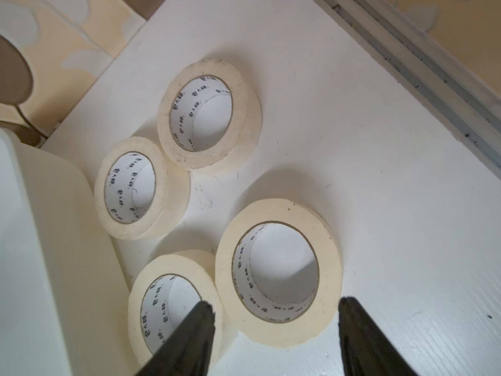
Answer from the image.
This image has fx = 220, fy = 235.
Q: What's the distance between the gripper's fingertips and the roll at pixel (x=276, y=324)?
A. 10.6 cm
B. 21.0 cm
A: A
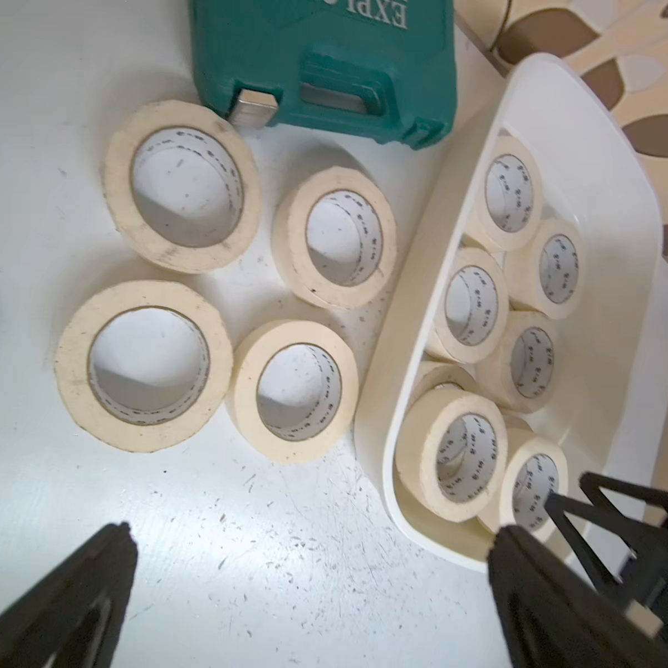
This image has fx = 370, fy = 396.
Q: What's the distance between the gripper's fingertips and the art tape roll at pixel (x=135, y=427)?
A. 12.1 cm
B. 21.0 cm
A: B
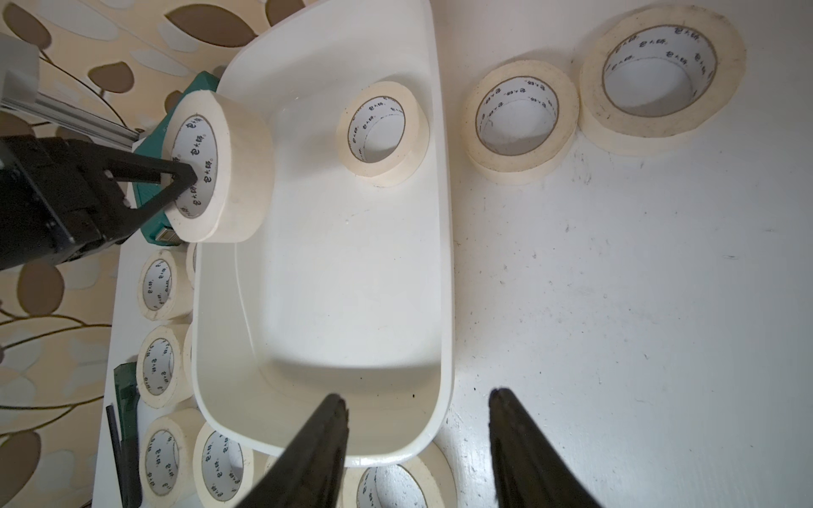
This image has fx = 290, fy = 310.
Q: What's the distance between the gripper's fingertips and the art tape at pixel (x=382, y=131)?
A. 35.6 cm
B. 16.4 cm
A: A
